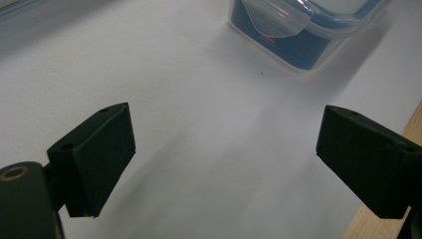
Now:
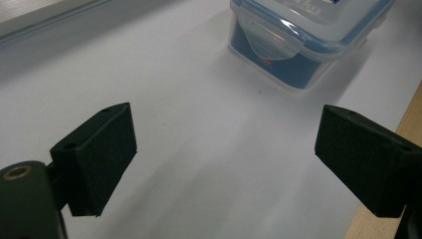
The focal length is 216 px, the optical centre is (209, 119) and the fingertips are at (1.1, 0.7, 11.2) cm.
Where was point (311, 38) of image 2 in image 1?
[319, 11]
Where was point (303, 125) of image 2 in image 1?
[306, 111]
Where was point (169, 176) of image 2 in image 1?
[163, 166]
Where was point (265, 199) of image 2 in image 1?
[262, 192]
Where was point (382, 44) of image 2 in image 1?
[405, 16]
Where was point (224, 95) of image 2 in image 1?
[222, 77]
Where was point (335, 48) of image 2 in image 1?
[348, 22]
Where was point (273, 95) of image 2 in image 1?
[276, 76]
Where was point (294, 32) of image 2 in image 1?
[300, 4]
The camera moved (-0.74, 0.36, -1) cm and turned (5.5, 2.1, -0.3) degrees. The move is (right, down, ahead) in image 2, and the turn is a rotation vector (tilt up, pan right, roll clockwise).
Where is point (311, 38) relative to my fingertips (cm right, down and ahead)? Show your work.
Same point in image 1: (319, 11)
Lens distortion: small
Corrected for the turn = (319, 11) rotated by (-5.5, -2.1, 0.3) degrees = (305, 38)
Parallax in x = 305 - 311 = -6 px, too small to triangulate
Estimated depth ≈ 13.0 cm
Right of the camera = (x - centre x) × depth / focal length = (311 - 209) × 13.0 / 216 = 6.1 cm
Down from the camera = (y - centre y) × depth / focal length = (38 - 119) × 13.0 / 216 = -4.9 cm
Offset = (right, down, depth) - fingertips = (6.1, -4.9, 13.0) - (1.1, 0.7, 11.2) = (5.0, -5.6, 1.8) cm
Would the fingertips close on that exact spot? no
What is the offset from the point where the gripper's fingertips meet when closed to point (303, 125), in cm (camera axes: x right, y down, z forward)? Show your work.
Same point in image 1: (306, 111)
Lens distortion: small
Corrected for the turn = (306, 111) rotated by (-5.5, -2.1, 0.3) degrees = (297, 132)
Parallax in y = 132 - 125 = 7 px, too small to triangulate
Estimated depth ≈ 15.5 cm
Right of the camera = (x - centre x) × depth / focal length = (303 - 209) × 15.5 / 216 = 6.7 cm
Down from the camera = (y - centre y) × depth / focal length = (125 - 119) × 15.5 / 216 = 0.4 cm
Offset = (right, down, depth) - fingertips = (6.7, 0.4, 15.5) - (1.1, 0.7, 11.2) = (5.6, -0.3, 4.3) cm
Would the fingertips close on that exact spot? no
